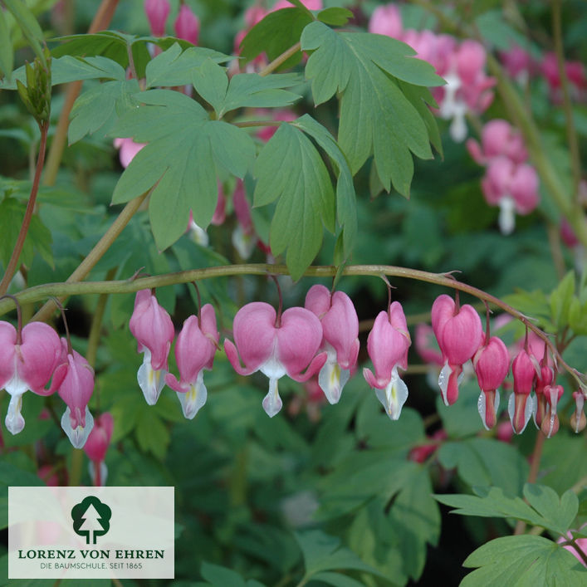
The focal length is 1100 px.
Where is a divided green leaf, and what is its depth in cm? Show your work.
Pixel: (373, 99)
Edges: (321, 22), (408, 193)
Span in the image = √((408 − 321)² + (193 − 22)²) = 192 px
Real span ≈ 5.2 cm
Depth = focal length × real span ÷ span in the image = 1100 × 5.2 ÷ 192 = 29.8 cm
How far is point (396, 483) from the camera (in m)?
0.40
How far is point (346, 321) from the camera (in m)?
0.29
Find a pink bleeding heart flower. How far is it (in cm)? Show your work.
Pixel: (335, 338)
Edges: (327, 288), (337, 402)
Span in the image = √((337 − 327)² + (402 − 288)²) = 114 px
Real span ≈ 3.0 cm
Depth = focal length × real span ÷ span in the image = 1100 × 3.0 ÷ 114 = 28.9 cm
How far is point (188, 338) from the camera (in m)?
0.29
